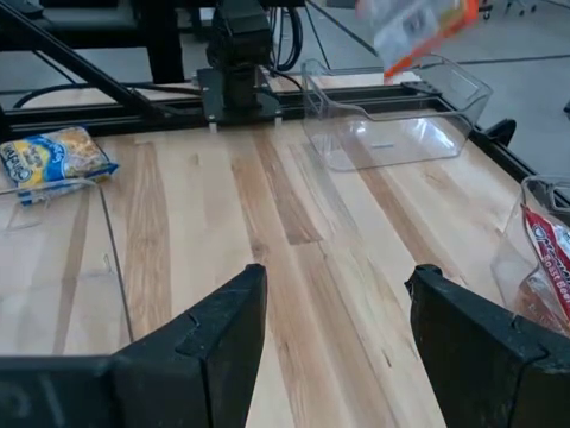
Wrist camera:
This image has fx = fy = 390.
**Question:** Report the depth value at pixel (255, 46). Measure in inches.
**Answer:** approx. 22.1 in

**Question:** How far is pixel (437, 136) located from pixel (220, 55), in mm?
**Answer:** approx. 341 mm

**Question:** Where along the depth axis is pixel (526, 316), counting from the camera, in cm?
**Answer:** approx. 35.5 cm

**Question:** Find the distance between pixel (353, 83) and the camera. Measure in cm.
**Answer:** approx. 76.2 cm

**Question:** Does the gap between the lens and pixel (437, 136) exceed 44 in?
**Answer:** nope

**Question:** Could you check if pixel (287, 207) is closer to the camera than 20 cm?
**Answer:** nope

